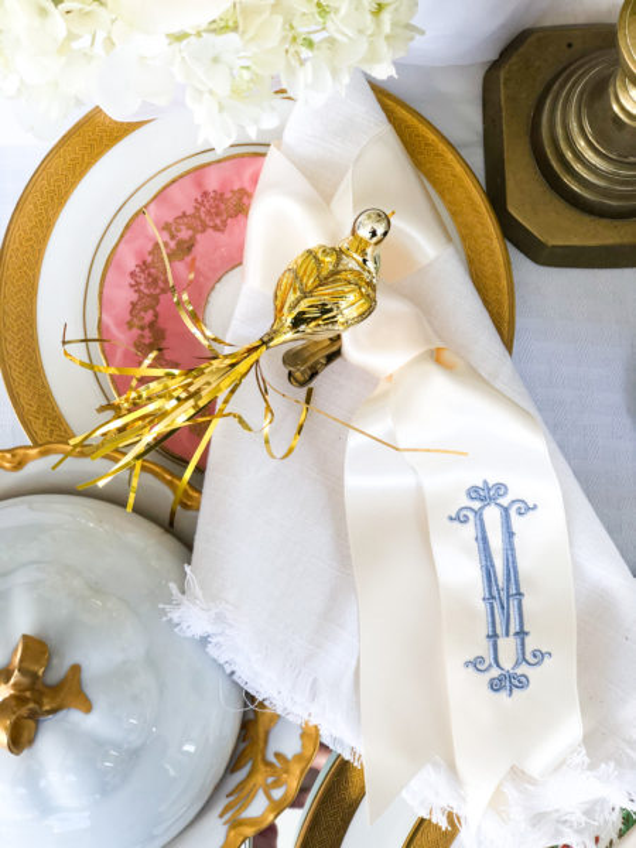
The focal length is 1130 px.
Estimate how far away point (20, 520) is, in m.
0.55
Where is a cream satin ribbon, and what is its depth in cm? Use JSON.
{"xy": [420, 506], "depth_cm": 57.0}
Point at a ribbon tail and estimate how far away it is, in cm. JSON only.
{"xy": [392, 611], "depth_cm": 56.3}
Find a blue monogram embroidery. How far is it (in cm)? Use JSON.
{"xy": [499, 594], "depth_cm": 56.3}
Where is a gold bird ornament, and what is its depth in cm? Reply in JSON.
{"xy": [194, 390], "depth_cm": 51.3}
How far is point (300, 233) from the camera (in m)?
0.56
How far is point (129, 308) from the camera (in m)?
0.60
